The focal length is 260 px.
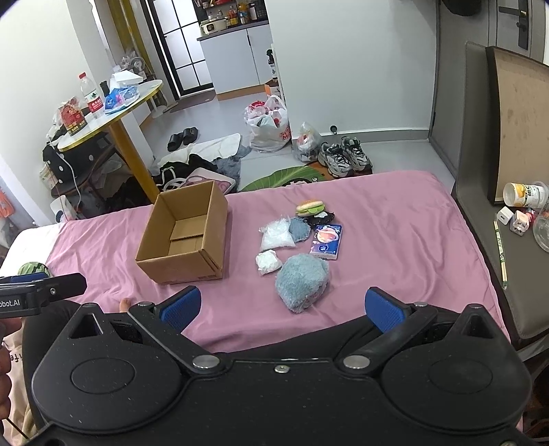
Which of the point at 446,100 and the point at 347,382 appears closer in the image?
the point at 347,382

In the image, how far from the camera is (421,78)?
3.716ft

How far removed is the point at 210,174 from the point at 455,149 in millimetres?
1381

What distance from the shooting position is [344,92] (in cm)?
127.2

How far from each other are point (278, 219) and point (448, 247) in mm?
360

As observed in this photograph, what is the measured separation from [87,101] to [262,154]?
109.0 centimetres

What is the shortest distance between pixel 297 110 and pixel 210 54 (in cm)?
146.8

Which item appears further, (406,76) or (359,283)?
(406,76)

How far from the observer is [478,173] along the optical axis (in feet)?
1.708

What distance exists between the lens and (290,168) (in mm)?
1422

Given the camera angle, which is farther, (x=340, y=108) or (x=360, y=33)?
(x=340, y=108)

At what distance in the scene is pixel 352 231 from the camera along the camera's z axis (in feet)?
1.626

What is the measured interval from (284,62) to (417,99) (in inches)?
32.06

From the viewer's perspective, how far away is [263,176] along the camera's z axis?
1433mm

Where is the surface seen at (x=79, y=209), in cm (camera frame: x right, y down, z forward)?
(-123.6, -10.5, 119.9)

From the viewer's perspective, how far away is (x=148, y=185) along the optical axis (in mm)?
1185

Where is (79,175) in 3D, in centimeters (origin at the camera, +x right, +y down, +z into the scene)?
(-115.5, -29.1, 110.3)

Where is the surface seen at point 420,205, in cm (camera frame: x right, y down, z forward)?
(29.9, -4.5, 49.3)

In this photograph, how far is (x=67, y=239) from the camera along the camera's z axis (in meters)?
0.678

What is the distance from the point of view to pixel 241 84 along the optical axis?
7.625ft

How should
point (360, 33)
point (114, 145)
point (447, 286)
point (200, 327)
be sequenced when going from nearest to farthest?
point (447, 286)
point (200, 327)
point (360, 33)
point (114, 145)

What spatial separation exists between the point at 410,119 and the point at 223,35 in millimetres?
1866

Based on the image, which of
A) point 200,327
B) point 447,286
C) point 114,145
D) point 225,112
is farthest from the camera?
point 225,112
